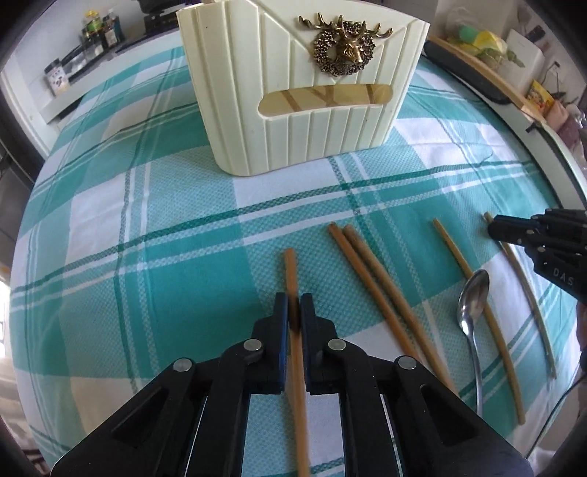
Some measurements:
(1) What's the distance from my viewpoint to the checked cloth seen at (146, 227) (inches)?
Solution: I'd estimate 5.6 inches.
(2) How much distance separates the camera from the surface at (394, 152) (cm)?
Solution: Maybe 18.2 centimeters.
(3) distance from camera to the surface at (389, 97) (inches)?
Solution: Looks like 5.1 inches.
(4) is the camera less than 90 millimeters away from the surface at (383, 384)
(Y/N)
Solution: Y
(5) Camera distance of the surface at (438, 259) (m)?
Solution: Depth: 0.139 meters.
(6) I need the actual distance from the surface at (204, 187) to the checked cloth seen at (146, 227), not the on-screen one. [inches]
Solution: Approximately 2.1 inches.
